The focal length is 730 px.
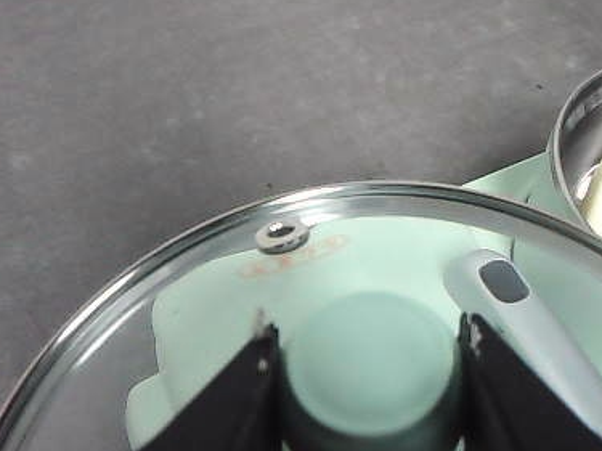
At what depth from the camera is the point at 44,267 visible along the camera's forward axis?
0.460 metres

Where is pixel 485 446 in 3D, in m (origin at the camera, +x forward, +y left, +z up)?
(0.091, -0.023, -0.027)

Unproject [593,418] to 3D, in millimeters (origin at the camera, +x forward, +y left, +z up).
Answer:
(182, -73, -48)

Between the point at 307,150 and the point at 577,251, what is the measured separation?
339 mm

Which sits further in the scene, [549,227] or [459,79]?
[459,79]

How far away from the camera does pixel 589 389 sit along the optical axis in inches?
7.24

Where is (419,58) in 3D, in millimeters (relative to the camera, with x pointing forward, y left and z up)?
(555, -92, 130)

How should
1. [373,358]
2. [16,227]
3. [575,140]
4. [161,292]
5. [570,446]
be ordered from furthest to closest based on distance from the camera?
[16,227], [575,140], [161,292], [373,358], [570,446]

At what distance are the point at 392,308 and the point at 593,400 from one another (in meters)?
0.090

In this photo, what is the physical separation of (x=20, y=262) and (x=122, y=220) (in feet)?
0.206

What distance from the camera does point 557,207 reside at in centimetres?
32.4

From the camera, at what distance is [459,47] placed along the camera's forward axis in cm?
56.2

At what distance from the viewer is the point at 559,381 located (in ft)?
0.604

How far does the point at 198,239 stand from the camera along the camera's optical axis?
0.608 feet

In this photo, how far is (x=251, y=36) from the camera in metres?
0.569

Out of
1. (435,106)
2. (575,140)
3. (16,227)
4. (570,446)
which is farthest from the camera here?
(435,106)

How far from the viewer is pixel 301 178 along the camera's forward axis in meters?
0.494

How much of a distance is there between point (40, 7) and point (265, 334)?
1.778 feet

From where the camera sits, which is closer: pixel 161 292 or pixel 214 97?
pixel 161 292

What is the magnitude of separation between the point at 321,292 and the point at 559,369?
0.215ft

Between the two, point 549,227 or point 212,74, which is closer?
point 549,227

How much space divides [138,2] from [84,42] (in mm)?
58

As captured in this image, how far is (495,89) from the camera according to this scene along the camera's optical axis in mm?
537
